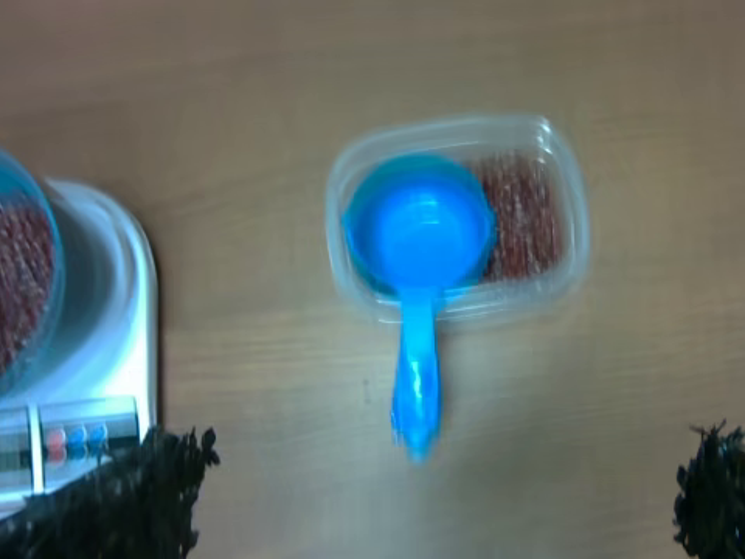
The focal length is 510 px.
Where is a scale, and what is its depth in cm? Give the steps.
Pixel: (34, 440)
Opposite edges: (27, 495), (133, 218)
Size in the image = √((133 − 27)² + (495 − 218)²) = 297 px
Real size ≈ 20.1 cm
Depth = focal length × real size ÷ size in the image = 510 × 20.1 ÷ 297 = 34.5 cm
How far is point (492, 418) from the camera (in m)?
0.36
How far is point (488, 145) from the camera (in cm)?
33.7
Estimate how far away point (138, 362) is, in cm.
34.7
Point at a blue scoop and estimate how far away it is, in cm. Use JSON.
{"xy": [416, 218], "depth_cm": 35.0}
